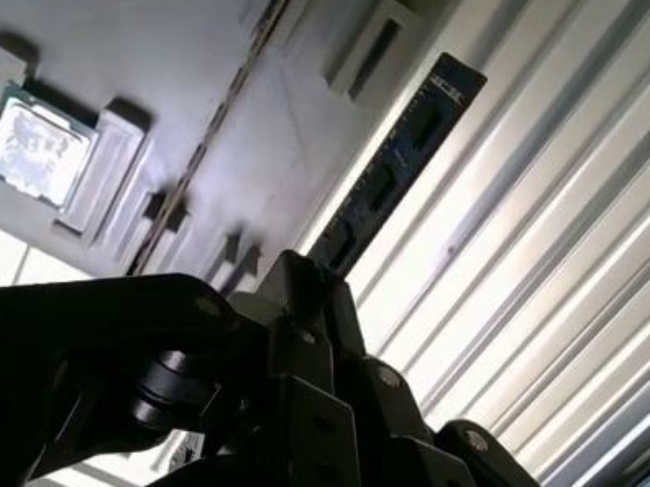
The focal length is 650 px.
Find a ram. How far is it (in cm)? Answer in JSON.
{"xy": [409, 150], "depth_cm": 13.5}
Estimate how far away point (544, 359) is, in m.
0.306
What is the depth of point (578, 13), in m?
0.234
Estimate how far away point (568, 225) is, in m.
0.273
